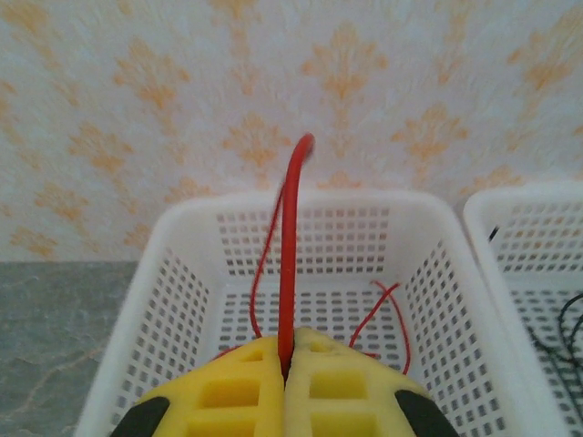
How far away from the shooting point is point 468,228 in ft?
0.957

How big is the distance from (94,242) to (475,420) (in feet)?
1.326

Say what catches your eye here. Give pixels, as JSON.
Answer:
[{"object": "red-wire basket", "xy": [181, 238]}, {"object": "red cable", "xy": [287, 246]}]

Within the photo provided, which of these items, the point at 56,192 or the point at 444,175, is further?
the point at 56,192

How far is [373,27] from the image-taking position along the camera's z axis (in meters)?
0.233

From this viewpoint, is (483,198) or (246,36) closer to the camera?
(246,36)

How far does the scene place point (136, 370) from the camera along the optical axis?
25.5 centimetres

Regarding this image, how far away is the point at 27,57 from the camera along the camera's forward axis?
0.258 m

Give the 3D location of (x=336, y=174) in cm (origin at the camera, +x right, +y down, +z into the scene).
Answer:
(4.5, -4.1, 32.5)

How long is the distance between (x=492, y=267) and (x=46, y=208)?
42.4cm

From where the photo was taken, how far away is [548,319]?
332 mm

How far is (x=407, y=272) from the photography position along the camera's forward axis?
13.51 inches

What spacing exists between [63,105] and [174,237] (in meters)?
0.139

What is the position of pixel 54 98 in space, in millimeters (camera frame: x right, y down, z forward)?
(-185, -96, 281)

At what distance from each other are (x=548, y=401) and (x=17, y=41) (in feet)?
1.347

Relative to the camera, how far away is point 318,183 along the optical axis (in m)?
0.334

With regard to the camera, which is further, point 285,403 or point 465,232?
point 465,232

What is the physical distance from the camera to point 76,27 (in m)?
0.241
